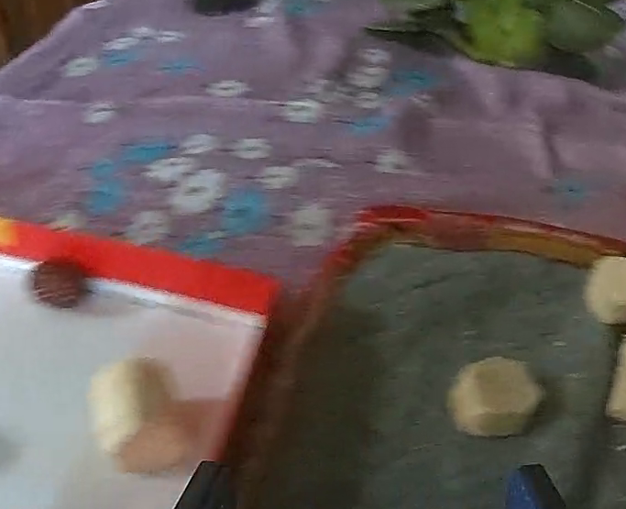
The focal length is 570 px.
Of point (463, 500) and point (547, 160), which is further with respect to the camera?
point (547, 160)

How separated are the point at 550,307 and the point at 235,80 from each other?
0.24 metres

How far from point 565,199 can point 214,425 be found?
19.5 centimetres

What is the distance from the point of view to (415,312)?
7.98 inches

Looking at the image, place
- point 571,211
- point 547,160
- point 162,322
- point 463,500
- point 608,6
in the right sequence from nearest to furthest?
point 463,500
point 162,322
point 571,211
point 547,160
point 608,6

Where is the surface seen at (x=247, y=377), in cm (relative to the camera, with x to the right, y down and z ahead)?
(-2.0, 3.6, 16.2)

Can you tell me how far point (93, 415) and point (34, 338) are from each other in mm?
47

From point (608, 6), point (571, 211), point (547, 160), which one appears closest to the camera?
point (571, 211)

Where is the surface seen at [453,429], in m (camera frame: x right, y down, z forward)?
(0.045, 0.056, 0.172)

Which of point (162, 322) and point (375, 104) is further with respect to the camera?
point (375, 104)

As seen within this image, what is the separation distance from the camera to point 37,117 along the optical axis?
32.7 cm

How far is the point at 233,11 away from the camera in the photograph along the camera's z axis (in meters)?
0.44

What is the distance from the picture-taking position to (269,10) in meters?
0.43

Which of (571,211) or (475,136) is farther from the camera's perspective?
(475,136)

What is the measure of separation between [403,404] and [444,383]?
17 mm

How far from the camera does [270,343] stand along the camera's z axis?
0.18m

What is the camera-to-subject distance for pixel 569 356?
188 mm

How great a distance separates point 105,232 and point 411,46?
25.6 centimetres

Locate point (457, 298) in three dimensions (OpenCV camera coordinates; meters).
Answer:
(0.054, 0.016, 0.207)

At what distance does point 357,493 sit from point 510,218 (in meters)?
0.14

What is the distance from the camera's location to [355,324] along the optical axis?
0.654ft

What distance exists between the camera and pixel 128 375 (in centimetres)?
16.1

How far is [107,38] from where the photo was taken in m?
0.41
